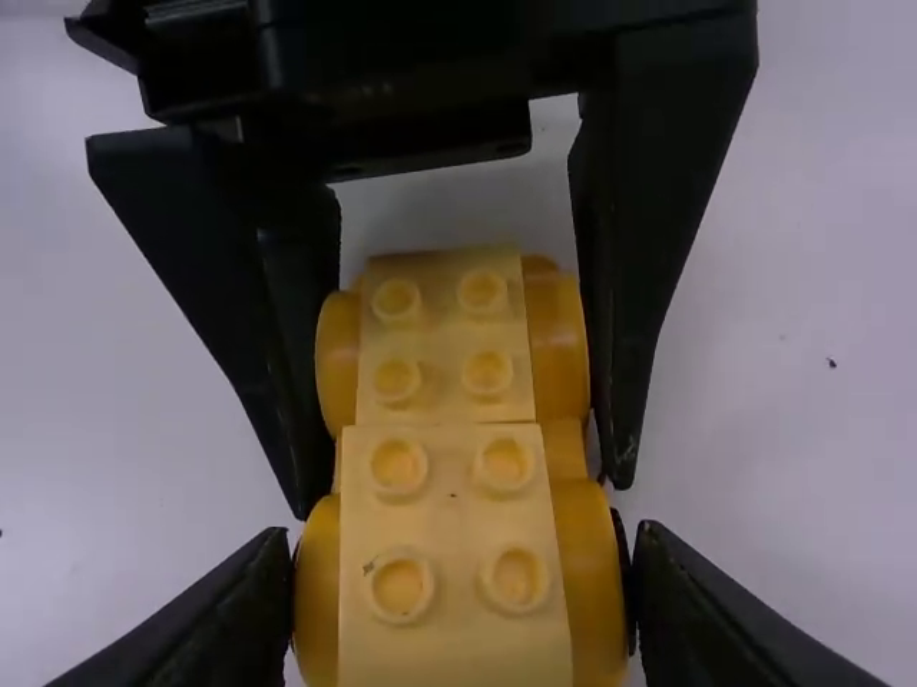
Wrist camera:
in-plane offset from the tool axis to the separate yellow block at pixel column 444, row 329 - left by 0cm, up by 3cm
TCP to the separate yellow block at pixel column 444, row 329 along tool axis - 3cm
